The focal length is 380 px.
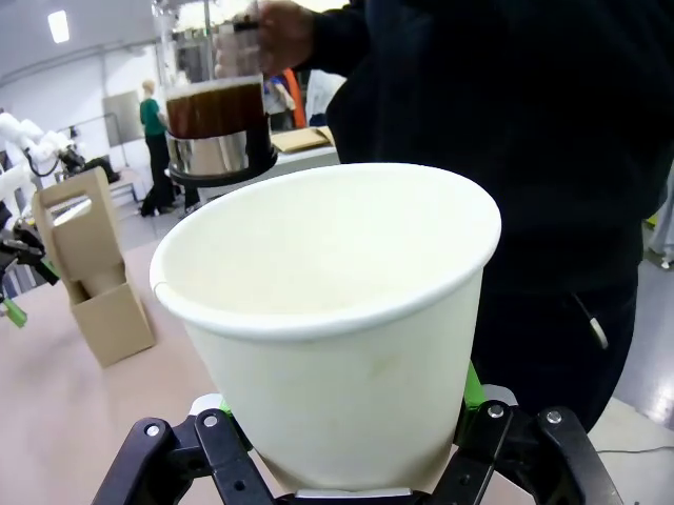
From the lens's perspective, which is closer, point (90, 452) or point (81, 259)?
point (90, 452)

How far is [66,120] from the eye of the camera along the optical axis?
4619 millimetres

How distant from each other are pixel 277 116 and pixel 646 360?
205.28 inches

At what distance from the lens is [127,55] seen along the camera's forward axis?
16.056 feet

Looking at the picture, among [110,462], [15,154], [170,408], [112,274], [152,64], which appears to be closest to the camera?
[110,462]

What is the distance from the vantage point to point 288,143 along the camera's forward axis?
5.473ft

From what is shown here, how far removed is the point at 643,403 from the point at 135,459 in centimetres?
173.7

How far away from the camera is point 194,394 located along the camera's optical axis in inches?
14.04

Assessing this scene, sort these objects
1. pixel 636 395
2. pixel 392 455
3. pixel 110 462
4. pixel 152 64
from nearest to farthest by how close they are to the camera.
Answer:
1. pixel 392 455
2. pixel 110 462
3. pixel 636 395
4. pixel 152 64

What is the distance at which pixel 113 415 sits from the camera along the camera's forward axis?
0.331 m

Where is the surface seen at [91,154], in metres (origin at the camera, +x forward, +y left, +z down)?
(5.049, 3.904, -1.705)

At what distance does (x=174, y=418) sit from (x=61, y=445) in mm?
136

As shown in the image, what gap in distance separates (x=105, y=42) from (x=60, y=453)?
6.238m

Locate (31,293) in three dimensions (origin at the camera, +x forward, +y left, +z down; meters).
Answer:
(0.644, 0.666, 0.068)

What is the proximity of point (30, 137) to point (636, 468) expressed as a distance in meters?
3.260

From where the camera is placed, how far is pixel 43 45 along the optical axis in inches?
133.97

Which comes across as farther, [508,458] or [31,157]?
[31,157]

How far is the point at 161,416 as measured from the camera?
0.329m

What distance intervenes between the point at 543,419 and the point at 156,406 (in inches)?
14.41

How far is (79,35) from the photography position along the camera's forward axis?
365.2cm

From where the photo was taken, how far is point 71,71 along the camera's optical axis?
4392 mm

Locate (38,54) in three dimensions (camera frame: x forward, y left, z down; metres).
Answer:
(3.570, 4.167, -2.894)

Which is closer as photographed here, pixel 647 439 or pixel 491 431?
pixel 491 431
